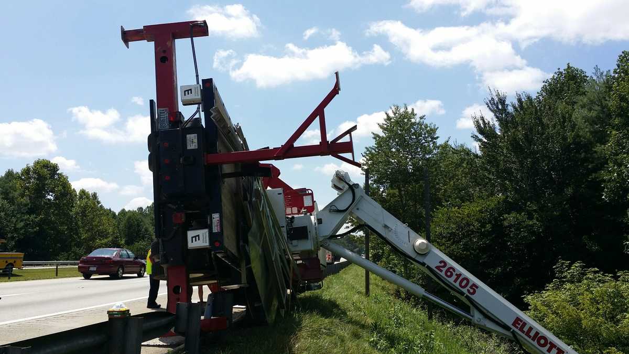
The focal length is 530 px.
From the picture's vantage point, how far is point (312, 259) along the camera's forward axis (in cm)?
957

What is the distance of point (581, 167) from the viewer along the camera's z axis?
32.1m

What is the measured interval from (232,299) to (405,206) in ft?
130

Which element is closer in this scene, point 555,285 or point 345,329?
point 345,329

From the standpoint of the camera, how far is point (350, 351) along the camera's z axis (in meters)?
6.80

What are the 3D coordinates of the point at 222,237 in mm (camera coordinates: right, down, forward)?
(-934, 617, 5398)

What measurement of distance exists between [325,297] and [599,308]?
445 inches

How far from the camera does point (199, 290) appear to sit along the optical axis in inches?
350

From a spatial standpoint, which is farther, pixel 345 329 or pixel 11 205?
pixel 11 205

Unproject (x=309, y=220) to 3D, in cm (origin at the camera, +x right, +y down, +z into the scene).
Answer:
(-8, 71, 873)

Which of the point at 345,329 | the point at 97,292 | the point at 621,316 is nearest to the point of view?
the point at 345,329

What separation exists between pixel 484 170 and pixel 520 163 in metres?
3.13

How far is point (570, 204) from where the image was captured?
31.8m

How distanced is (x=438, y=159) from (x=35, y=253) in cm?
4230

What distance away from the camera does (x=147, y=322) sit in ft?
13.4

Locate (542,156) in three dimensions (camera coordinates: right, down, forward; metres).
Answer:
(13.98, -1.25, 32.62)

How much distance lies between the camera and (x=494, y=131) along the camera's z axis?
118 feet

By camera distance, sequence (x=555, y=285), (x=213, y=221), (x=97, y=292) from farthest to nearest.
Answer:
(x=555, y=285) > (x=97, y=292) > (x=213, y=221)

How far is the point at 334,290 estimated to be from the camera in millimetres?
17000

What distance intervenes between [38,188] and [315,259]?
5739 centimetres

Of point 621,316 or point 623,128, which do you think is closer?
point 621,316

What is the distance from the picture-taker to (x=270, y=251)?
695cm

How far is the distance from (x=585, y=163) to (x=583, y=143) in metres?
1.25
